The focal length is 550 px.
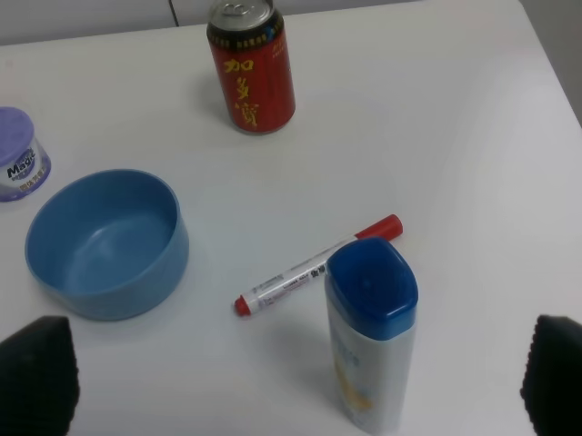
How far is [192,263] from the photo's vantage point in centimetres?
42.8

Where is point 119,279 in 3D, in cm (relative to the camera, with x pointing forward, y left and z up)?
(42.2, 13.0, -4.4)

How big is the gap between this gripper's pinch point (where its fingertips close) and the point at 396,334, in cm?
11.2

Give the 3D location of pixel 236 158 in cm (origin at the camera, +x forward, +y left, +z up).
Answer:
(49.7, 4.7, 5.7)

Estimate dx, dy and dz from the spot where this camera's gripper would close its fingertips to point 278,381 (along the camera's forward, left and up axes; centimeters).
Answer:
(24.1, 1.2, -7.5)

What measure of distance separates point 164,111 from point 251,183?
5.52 inches

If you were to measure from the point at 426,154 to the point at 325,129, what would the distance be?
9.6cm

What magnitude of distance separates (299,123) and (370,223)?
137 millimetres

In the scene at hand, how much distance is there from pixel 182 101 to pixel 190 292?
23.0cm

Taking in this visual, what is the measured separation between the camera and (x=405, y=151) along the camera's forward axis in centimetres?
48.0

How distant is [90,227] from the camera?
44.4 centimetres

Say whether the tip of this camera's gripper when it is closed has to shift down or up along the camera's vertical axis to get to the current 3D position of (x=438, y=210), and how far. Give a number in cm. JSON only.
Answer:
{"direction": "up", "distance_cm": 4.0}

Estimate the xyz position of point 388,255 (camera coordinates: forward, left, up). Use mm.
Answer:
(228, -41, -14)

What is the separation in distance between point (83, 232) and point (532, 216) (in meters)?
0.352

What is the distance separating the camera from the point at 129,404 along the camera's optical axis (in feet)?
1.188

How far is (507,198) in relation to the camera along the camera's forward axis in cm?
43.7

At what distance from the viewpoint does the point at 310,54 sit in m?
0.581

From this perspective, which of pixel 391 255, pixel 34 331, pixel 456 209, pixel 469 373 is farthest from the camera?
pixel 456 209

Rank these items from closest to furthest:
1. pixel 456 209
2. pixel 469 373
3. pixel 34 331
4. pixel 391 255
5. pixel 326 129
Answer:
pixel 34 331 < pixel 391 255 < pixel 469 373 < pixel 456 209 < pixel 326 129

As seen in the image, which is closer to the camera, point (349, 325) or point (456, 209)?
point (349, 325)

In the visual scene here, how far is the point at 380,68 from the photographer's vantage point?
21.86 inches

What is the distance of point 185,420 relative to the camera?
0.352 metres

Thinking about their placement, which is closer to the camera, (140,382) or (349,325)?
(349,325)

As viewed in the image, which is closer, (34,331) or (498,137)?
(34,331)

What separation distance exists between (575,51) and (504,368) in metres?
0.522

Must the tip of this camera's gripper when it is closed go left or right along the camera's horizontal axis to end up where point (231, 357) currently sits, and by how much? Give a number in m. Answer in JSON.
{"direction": "left", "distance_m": 0.044}

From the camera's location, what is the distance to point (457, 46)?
563 mm
